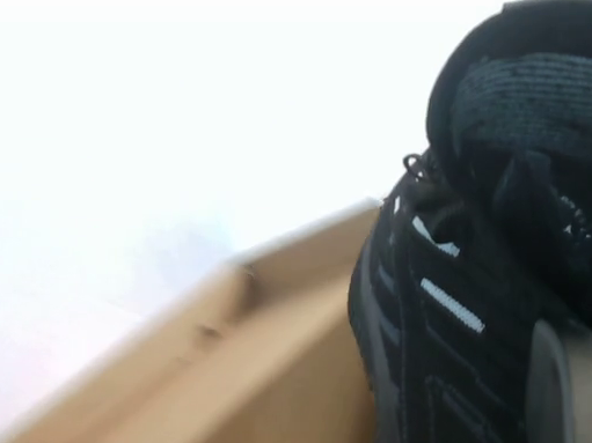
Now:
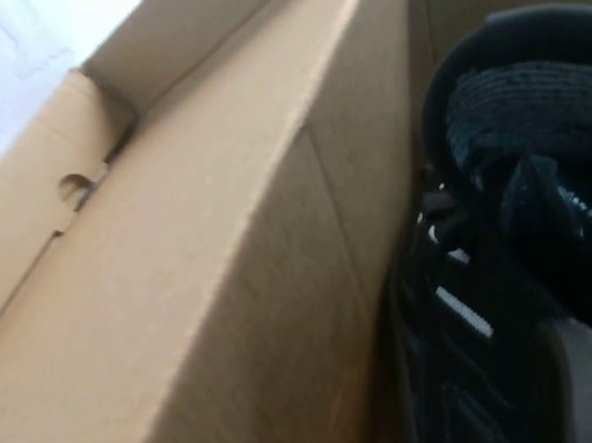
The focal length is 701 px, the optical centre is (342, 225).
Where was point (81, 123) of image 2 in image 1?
[224, 293]
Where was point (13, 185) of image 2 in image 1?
[173, 324]
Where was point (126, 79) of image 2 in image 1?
[257, 274]
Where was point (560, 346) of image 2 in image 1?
on the gripper
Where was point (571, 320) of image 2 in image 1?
on the gripper
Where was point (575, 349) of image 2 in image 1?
on the gripper
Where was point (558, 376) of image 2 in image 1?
on the gripper
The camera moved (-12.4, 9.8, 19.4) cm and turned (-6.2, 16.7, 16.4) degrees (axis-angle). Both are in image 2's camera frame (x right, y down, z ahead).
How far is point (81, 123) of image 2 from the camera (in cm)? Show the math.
Match in image 1: (224, 293)
Lens distortion: small
With the camera's turn undone = (224, 293) rotated by (6.2, -16.7, -16.4) degrees = (17, 284)
Disparity in y = 284 - 123 = 161 px
Pixels from centre = 284 - 225 = 59 px
Depth = (focal length · move down - pixels from centre · move ahead) / disparity = (701 · 9.8 - 59 · 19.4) / 161 = (6869.8 - 1144.6) / 161 = 5725.2 / 161 = 35.6 cm
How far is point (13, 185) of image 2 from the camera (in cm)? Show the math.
Match in image 1: (173, 324)
Lens distortion: small
With the camera's turn undone = (173, 324) rotated by (6.2, -16.7, -16.4) degrees = (-30, 334)
Disparity in y = 334 - 185 = 149 px
Pixels from centre = 334 - 225 = 109 px
Depth = (focal length · move down - pixels from centre · move ahead) / disparity = (701 · 9.8 - 109 · 19.4) / 149 = (6869.8 - 2114.6) / 149 = 4755.2 / 149 = 31.9 cm
